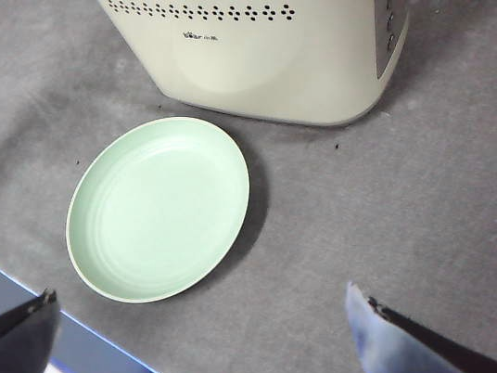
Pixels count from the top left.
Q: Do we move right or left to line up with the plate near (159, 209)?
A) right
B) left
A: B)
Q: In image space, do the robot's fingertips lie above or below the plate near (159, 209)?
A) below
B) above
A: A)
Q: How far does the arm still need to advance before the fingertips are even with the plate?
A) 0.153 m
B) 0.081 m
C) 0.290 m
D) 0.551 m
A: C)
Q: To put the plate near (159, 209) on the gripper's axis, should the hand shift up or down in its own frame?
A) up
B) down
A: B)
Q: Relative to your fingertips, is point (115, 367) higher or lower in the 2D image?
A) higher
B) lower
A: B)
